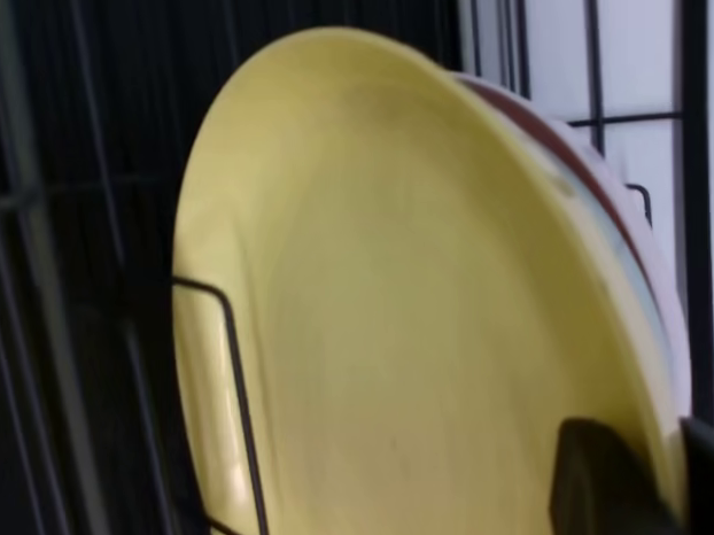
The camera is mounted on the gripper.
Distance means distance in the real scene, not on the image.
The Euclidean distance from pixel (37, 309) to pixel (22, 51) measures 10 centimetres.
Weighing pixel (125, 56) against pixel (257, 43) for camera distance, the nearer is pixel (125, 56).
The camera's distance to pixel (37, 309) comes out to 27 centimetres.
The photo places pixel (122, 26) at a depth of 29 centimetres.
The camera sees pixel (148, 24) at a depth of 30 centimetres.
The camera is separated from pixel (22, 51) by 26 centimetres.
